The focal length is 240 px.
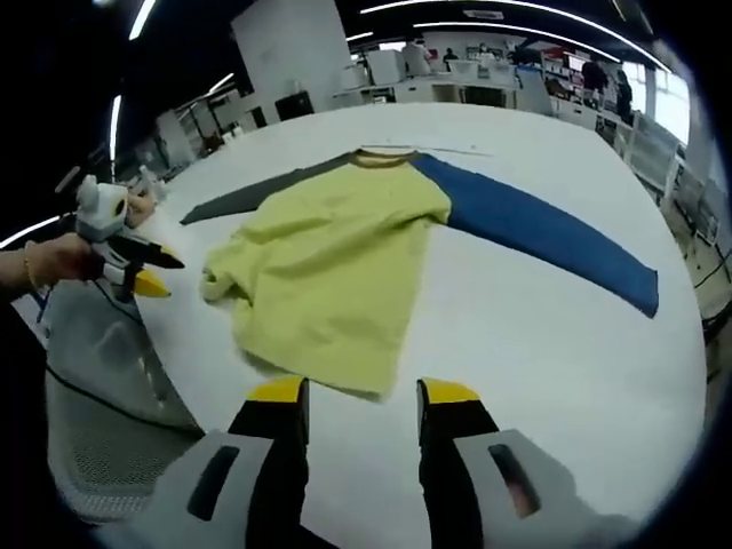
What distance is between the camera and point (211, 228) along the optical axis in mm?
418

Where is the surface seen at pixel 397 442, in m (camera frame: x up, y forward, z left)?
(-0.112, 0.133, -0.024)

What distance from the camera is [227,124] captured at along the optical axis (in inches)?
143.78

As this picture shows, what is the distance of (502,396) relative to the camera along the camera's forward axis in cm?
13.4

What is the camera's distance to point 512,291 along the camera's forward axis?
0.188m

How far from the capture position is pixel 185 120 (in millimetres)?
3455

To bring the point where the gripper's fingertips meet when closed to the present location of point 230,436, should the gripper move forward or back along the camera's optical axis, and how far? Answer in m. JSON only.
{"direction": "back", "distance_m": 0.072}

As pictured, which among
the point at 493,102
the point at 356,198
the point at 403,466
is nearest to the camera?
the point at 403,466

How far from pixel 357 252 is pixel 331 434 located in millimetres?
180

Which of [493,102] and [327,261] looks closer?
[327,261]

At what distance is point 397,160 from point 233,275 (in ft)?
1.074

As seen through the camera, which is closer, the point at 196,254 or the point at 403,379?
the point at 403,379

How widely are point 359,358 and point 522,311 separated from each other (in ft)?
0.468

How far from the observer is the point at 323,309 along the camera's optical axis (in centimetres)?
22.0

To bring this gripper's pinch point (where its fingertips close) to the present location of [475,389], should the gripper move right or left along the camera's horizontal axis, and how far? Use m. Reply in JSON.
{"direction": "right", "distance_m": 0.069}

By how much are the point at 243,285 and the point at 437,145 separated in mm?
445

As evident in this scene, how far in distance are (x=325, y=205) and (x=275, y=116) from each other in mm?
3351

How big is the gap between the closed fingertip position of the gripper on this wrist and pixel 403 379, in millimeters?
45

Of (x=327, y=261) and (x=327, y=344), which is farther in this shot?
(x=327, y=261)

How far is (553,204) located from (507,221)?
104 millimetres

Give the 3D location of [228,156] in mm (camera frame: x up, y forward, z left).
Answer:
(581, 951, 656)

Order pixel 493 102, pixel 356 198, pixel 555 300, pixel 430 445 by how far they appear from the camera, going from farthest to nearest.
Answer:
pixel 493 102 → pixel 356 198 → pixel 555 300 → pixel 430 445

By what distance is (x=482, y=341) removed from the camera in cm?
16.7

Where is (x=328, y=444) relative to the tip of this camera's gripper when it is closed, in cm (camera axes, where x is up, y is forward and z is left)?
(-6.5, 1.2, 3.5)

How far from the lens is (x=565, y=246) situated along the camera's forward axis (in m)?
0.200

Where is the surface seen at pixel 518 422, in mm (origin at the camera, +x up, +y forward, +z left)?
(-102, 117, -107)

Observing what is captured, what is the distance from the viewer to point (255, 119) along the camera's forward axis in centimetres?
293.7
